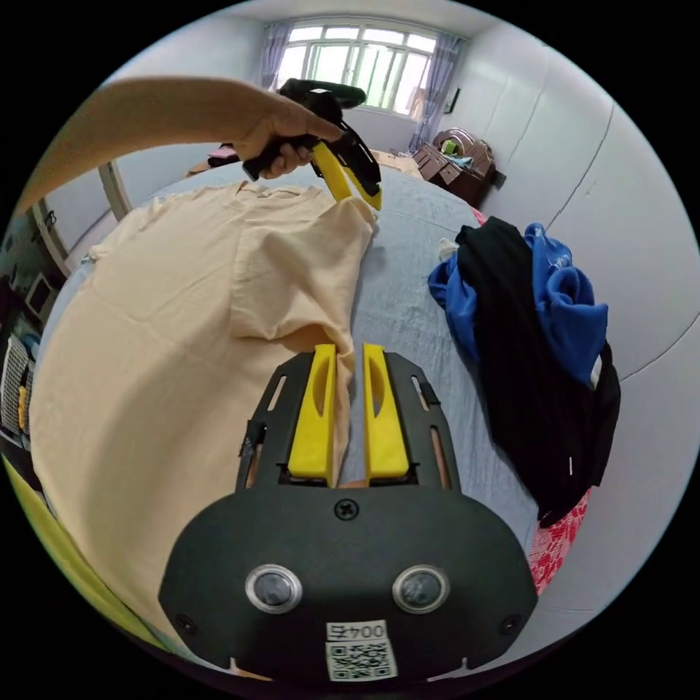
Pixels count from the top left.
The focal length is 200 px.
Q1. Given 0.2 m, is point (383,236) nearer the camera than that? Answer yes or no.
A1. No.

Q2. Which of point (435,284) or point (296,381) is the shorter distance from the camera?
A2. Point (296,381).

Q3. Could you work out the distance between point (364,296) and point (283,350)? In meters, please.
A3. 0.114 m.

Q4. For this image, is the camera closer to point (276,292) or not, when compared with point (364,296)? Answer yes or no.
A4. Yes.

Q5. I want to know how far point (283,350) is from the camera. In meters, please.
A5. 0.182 m.

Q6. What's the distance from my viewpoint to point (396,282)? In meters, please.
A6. 0.254 m.

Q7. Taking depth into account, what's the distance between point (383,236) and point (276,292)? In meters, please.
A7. 0.209 m.

